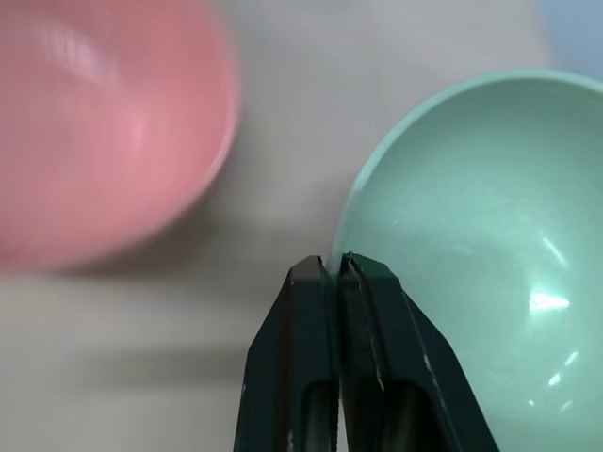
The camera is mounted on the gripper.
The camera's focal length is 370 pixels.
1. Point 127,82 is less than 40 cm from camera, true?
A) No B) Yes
B) Yes
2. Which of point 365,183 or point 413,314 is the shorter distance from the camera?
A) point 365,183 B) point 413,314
B) point 413,314
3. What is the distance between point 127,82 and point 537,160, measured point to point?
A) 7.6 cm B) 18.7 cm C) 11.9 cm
B) 18.7 cm
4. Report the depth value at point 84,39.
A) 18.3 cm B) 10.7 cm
A) 18.3 cm
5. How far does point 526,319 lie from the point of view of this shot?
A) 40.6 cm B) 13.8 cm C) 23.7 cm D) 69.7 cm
B) 13.8 cm
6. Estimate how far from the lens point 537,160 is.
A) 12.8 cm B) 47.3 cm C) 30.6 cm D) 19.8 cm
A) 12.8 cm
